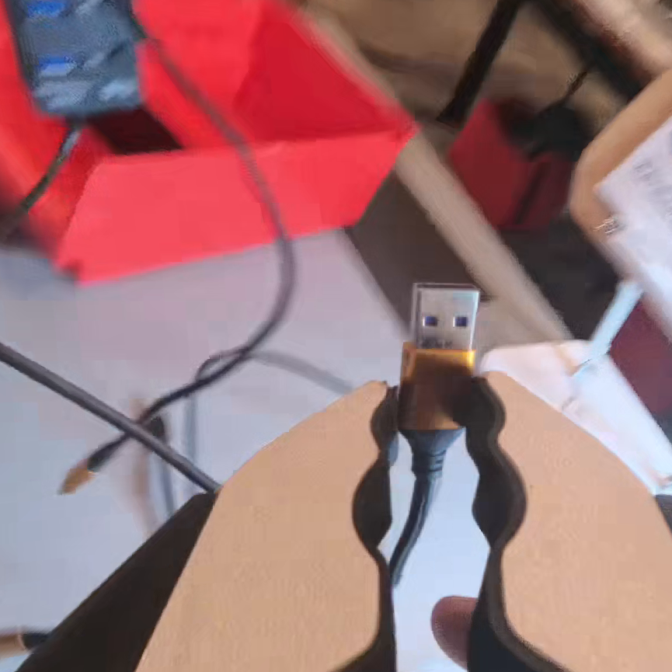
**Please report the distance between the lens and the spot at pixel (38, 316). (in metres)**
0.435 m

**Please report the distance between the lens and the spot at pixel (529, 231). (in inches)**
88.8 in

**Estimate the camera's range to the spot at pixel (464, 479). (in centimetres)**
45.0 cm

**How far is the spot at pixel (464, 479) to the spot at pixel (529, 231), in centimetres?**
196.7 cm

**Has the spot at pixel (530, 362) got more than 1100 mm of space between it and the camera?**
no

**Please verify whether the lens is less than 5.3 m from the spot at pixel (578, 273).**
yes

